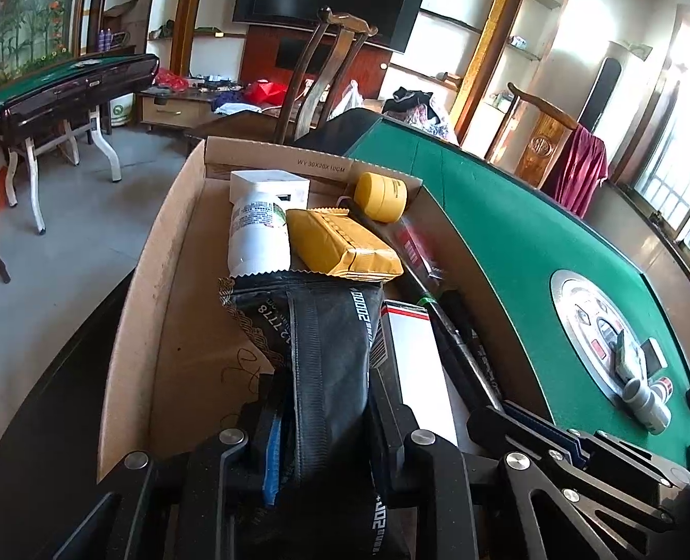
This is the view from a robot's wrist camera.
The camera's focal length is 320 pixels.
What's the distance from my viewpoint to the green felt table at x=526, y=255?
35.0 cm
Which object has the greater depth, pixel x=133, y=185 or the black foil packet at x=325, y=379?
pixel x=133, y=185
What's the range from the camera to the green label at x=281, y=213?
17.9 cm
